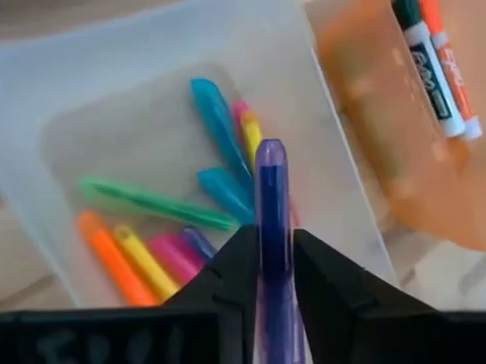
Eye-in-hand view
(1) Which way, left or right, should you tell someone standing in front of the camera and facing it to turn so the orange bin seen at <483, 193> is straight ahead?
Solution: left
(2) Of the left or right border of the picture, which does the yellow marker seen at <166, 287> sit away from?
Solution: right
